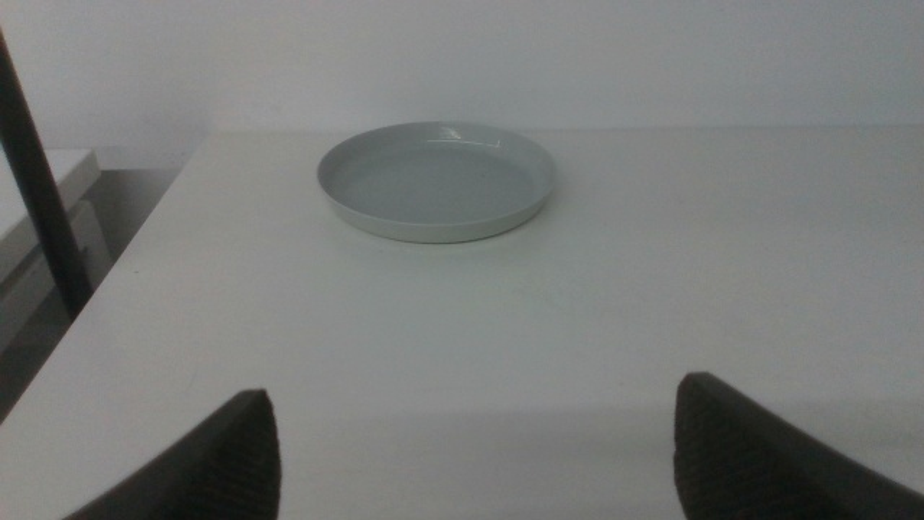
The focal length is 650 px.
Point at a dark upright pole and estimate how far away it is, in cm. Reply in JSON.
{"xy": [36, 189], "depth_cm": 37.2}
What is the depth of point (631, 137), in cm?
61.0
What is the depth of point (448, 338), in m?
0.359
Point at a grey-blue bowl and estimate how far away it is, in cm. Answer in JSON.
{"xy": [436, 178], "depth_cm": 52.9}
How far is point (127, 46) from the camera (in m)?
0.556
